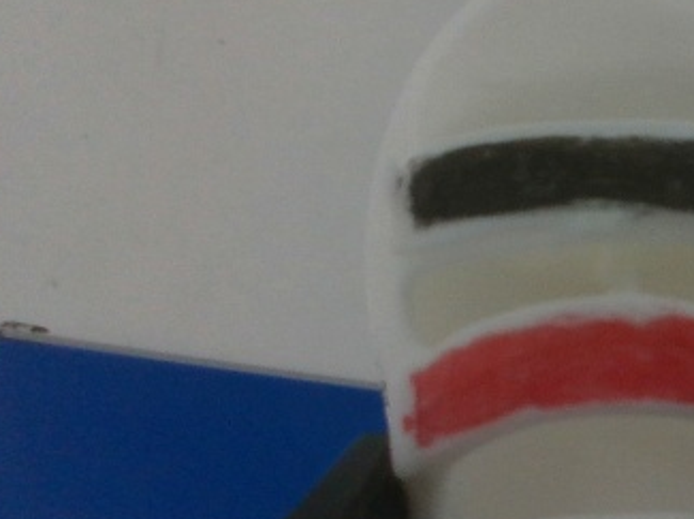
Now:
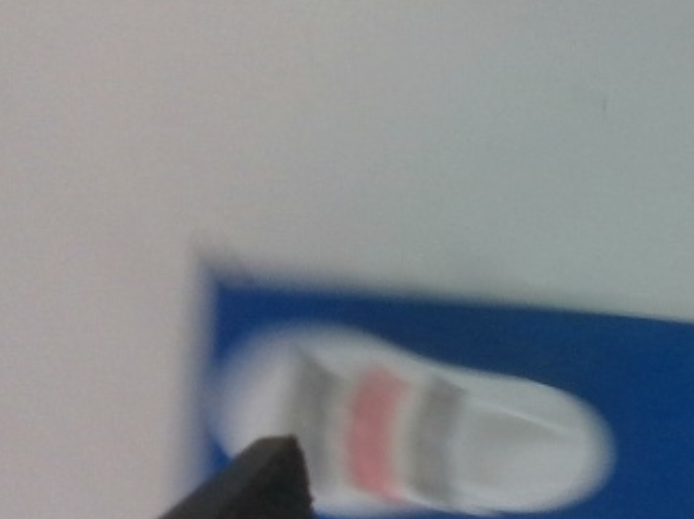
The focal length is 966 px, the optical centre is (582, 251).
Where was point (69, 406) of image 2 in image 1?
out of view
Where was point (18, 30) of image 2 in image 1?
out of view
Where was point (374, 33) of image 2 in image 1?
out of view
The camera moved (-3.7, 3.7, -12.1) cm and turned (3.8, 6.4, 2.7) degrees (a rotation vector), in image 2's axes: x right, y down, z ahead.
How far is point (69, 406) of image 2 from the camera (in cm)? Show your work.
Same point in image 1: out of view, so can't triangulate
Estimated depth: about 33.9 cm
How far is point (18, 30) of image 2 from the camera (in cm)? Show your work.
Same point in image 1: out of view, so can't triangulate
Estimated depth: about 34.7 cm
